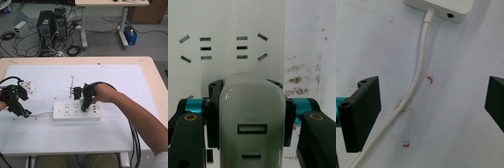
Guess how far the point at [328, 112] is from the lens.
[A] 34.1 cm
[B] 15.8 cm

B

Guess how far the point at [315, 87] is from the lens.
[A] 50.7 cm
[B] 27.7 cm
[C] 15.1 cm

C

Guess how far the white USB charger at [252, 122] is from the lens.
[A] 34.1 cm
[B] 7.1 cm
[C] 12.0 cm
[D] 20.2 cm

B

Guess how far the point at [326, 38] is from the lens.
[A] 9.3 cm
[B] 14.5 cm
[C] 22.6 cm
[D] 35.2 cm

B

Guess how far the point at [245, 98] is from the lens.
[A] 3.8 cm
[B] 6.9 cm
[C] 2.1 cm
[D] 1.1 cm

B

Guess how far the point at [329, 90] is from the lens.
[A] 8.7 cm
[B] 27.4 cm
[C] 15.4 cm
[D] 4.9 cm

C

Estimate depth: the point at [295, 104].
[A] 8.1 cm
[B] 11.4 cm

A

